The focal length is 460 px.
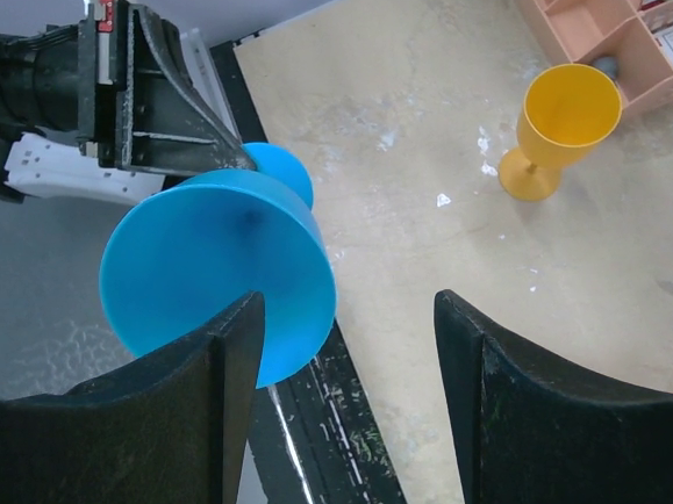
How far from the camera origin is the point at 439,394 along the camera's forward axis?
52.6 centimetres

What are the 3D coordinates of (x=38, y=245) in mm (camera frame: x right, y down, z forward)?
(-416, -9, 646)

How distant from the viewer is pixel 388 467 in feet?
1.709

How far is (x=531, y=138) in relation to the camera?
417 mm

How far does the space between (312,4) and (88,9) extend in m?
0.505

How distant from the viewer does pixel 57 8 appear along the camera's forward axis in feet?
1.843

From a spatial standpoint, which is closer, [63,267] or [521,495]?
[521,495]

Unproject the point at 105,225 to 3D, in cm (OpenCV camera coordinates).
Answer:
(-31.8, -3.6, 63.5)

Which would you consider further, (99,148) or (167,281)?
(99,148)

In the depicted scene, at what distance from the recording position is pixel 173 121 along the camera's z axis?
0.967ft

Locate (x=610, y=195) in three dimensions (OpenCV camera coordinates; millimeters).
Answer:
(333, -68, 538)

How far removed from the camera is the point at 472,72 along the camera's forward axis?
59.9cm

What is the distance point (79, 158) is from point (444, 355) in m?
0.495

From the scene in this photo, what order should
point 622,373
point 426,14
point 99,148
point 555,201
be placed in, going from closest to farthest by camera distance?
point 99,148 → point 622,373 → point 555,201 → point 426,14

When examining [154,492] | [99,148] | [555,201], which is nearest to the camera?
[154,492]

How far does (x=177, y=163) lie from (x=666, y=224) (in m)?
0.541

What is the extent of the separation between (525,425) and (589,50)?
1.932ft

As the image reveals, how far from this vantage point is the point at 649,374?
49.2 cm

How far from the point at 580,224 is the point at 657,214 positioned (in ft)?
0.293

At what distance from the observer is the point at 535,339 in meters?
0.520

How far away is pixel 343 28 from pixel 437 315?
60.7 cm

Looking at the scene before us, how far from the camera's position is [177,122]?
0.295m

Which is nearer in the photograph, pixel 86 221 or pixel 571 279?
pixel 571 279
